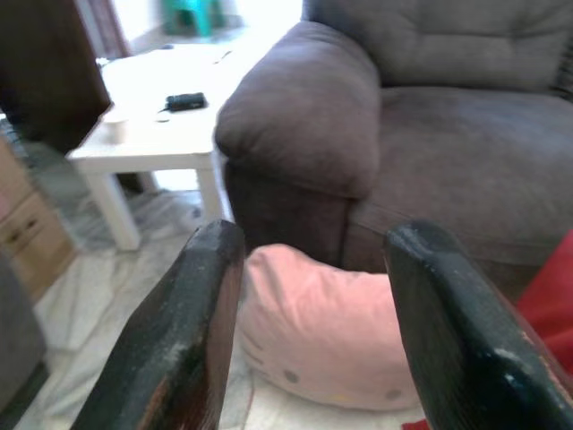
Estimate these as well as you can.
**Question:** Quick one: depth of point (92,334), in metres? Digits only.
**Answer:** 0.828

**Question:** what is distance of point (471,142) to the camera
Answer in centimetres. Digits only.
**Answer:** 63.9

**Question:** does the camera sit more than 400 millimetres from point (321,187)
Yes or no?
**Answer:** Yes

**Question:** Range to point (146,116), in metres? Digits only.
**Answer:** 0.913

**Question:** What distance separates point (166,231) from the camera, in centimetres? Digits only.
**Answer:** 107.0

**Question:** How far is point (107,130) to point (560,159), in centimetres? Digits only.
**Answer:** 89.7

